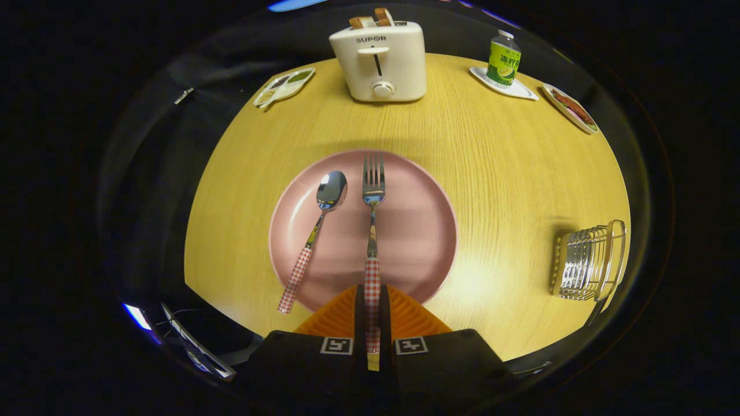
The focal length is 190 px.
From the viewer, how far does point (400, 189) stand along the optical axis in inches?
8.28

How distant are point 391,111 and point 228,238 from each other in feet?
1.19

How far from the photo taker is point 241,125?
1.135 ft

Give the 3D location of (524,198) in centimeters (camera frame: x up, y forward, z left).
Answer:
(2.5, 18.6, -19.1)

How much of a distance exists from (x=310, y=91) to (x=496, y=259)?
1.626ft

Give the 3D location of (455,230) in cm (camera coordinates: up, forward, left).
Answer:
(-1.6, 17.3, -7.9)

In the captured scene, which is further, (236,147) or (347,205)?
(236,147)

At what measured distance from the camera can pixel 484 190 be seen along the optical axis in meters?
0.20

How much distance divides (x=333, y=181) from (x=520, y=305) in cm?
29.3

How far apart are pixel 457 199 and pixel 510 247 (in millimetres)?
93

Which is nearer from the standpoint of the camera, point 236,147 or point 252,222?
point 252,222

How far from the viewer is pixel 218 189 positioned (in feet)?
0.95

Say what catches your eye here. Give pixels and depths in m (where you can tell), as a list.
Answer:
- wire cutlery holder (590, 260)
- yellow table (509, 173): 0.199 m
- fork (373, 219)
- pink plate (428, 231): 0.193 m
- spoon (315, 231): 0.207 m
- toaster (381, 63)

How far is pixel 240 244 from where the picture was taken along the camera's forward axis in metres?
0.24

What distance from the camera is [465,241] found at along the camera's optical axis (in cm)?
19.0

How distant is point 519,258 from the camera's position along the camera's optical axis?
0.559 ft

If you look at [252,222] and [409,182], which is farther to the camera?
[252,222]

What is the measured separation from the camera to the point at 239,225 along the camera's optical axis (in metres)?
0.25
